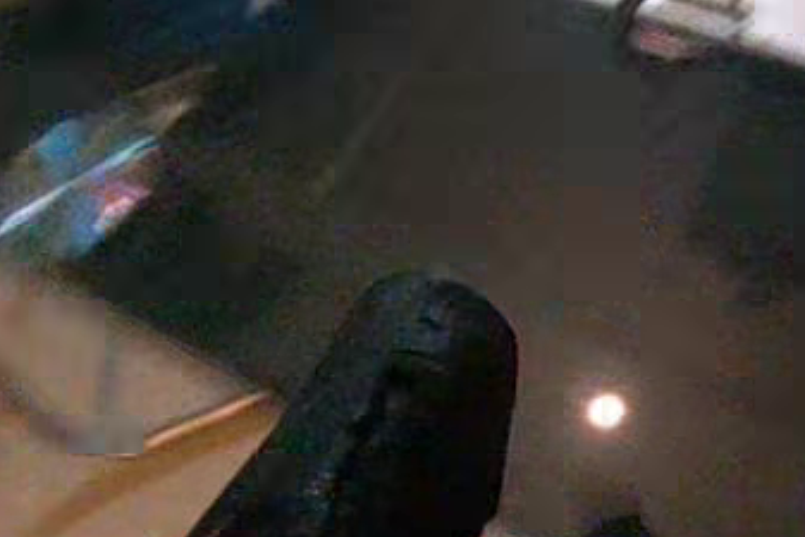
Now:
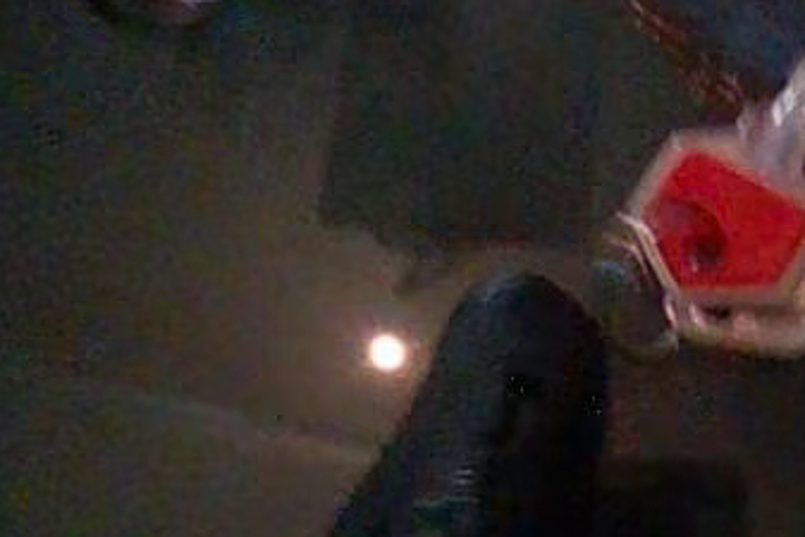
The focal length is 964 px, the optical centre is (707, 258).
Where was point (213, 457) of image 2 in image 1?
[633, 372]
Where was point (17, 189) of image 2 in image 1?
[540, 164]
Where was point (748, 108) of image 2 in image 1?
out of view
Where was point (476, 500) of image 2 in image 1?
on the gripper
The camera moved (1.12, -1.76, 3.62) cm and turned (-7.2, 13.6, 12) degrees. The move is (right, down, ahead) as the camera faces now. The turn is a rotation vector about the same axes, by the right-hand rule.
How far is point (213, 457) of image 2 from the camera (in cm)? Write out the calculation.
Match in image 1: (633, 372)
Lens distortion: small
Without the rotation = (633, 372) rotated by (7.2, -13.6, -12) degrees = (411, 291)
Disparity in x = 411 - 213 = 198 px
Pixels from centre = 411 - 707 = -296 px
Depth = (focal length × move right - pixels from centre × move ahead) / disparity = (964 × 1.12 - (-296) × 3.62) / 198 = (1079.68 - (-1071.52)) / 198 = 2151.2 / 198 = 10.9 cm
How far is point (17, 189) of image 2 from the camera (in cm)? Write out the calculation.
Match in image 1: (540, 164)
Lens distortion: small
Without the rotation = (540, 164) rotated by (7.2, -13.6, -12) degrees = (253, 94)
Disparity in x = 253 - 17 = 236 px
Pixels from centre = 253 - 707 = -454 px
Depth = (focal length × move right - pixels from centre × move ahead) / disparity = (964 × 1.12 - (-454) × 3.62) / 236 = (1079.68 - (-1643.48)) / 236 = 2723.16 / 236 = 11.5 cm
